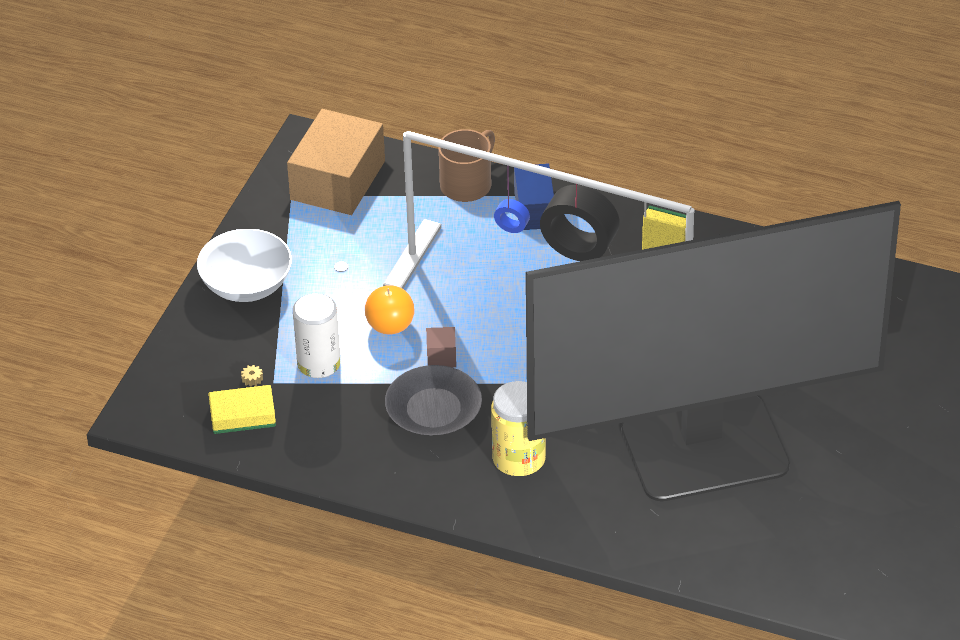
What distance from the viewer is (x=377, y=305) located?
4.652m

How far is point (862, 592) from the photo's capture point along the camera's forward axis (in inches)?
169.95

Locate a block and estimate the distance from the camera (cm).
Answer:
(533, 193), 483.5 cm

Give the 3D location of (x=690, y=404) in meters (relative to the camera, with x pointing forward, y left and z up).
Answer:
(4.435, -0.304, -0.122)

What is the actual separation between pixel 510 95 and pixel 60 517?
1.351 metres

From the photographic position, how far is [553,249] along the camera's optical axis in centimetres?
482.4

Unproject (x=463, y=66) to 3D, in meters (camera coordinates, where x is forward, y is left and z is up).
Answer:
(6.137, 0.033, 0.507)

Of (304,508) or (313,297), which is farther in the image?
(304,508)

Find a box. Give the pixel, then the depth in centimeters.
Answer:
(336, 161), 485.7 centimeters

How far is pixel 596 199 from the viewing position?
4612mm

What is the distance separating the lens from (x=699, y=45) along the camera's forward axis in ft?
20.242

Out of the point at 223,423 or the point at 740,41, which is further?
the point at 740,41

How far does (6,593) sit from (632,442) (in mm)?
1256

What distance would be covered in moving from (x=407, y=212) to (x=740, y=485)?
0.697m

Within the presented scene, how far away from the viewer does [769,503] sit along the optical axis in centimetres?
443.8

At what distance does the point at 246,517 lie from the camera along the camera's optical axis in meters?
5.295

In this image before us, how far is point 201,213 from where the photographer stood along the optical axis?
584.5 centimetres

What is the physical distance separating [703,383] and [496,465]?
1.085 feet

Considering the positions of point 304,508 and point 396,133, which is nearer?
point 304,508
